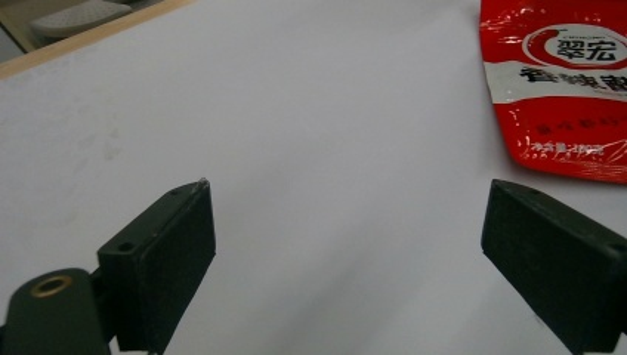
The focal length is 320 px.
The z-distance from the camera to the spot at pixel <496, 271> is 16.3 centimeters.
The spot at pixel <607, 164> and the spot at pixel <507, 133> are 5.3 centimeters apart.
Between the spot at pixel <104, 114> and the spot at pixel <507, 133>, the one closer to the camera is the spot at pixel <507, 133>.
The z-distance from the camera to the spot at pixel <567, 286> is 6.9 centimeters.
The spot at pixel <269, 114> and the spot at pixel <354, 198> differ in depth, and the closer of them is the spot at pixel <354, 198>.
